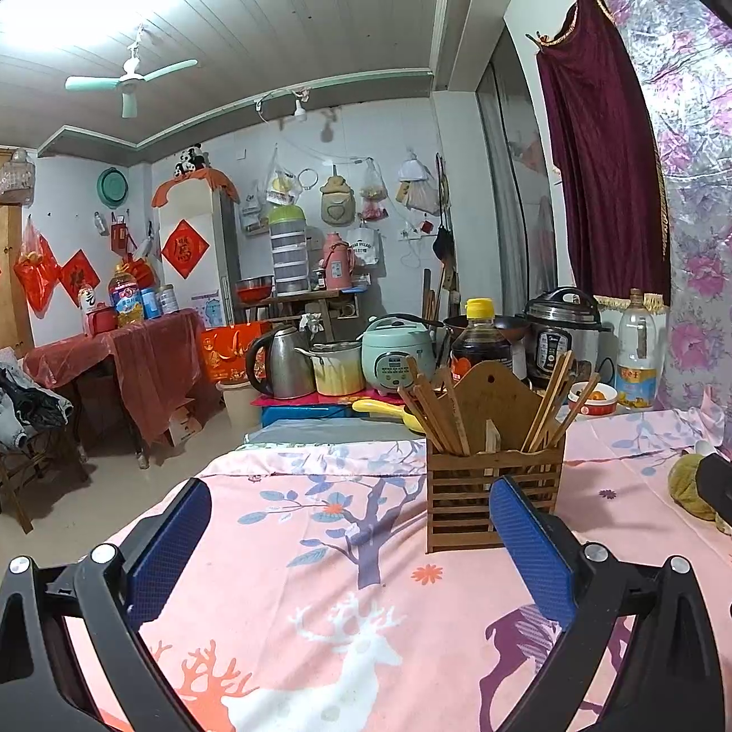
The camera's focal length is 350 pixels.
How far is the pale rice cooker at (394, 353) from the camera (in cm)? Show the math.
Real span ≈ 20.0 cm
Edges: (362, 358), (432, 348)
Apparent span = √((432 - 362)² + (358 - 348)²) = 71 px
Depth = focal length × real span / apparent span = 350 × 20.0 / 71 = 98.6 cm
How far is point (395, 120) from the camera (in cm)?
197.1
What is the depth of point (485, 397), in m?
0.360
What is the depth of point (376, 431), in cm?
76.4
